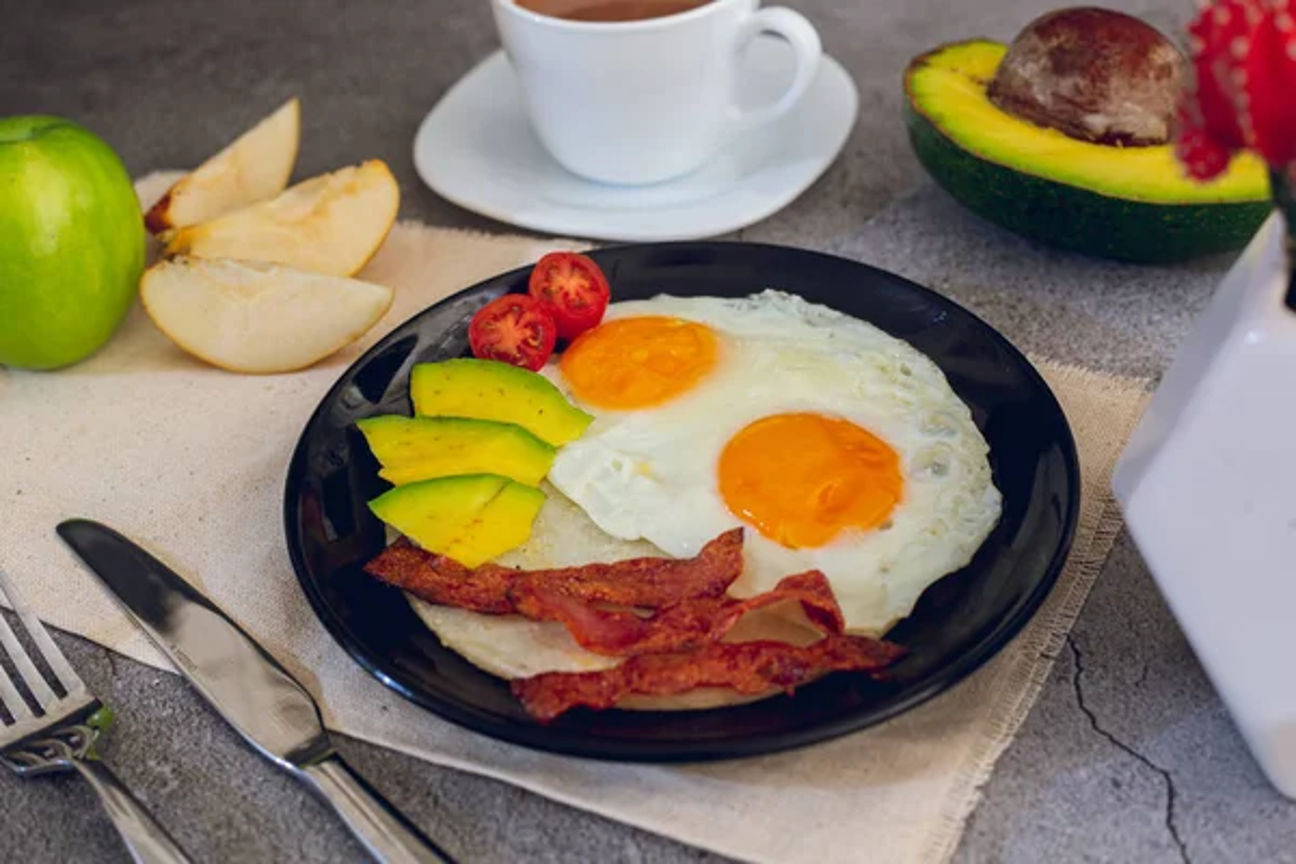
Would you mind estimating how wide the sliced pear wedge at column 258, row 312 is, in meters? Around 0.038 m, I'd say.
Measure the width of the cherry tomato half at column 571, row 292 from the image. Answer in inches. I'd put it at 1.1 in.
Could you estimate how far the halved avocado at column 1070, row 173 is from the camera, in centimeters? It's 66.6 cm away.
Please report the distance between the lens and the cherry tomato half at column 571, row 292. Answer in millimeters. Close to 635 mm.
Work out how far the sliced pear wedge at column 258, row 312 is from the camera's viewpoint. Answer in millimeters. Estimated at 678 mm.
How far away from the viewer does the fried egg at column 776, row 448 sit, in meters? Roughly 0.583 m from the viewpoint.
